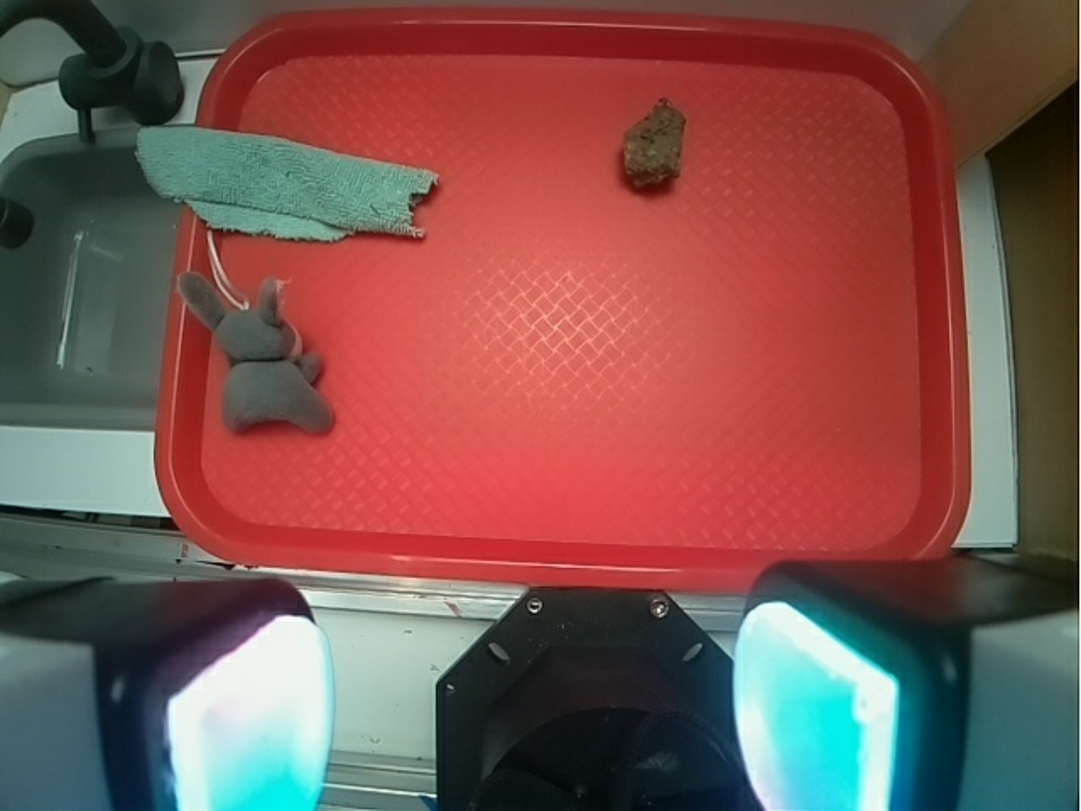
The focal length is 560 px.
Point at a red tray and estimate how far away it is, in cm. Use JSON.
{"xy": [558, 548], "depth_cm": 27.5}
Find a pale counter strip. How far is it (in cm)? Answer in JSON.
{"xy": [424, 598], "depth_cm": 28.2}
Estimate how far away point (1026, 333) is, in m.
0.271
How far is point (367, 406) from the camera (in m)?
0.290
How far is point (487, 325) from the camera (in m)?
0.291
